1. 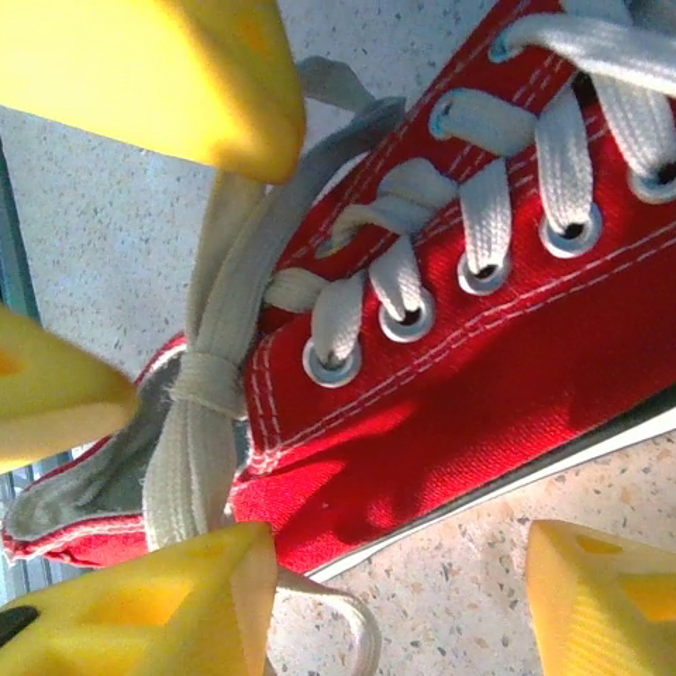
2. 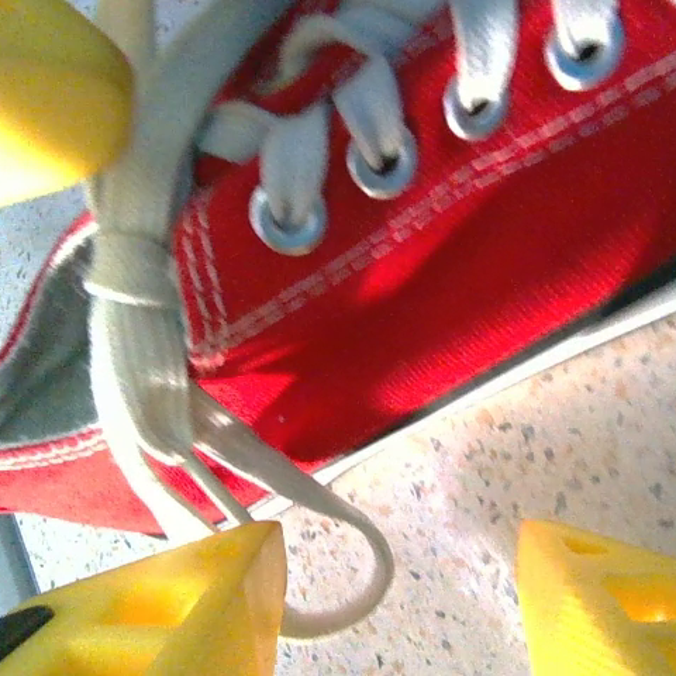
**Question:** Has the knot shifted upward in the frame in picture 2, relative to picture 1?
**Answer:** yes

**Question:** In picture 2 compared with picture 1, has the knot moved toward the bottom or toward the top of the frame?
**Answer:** toward the top

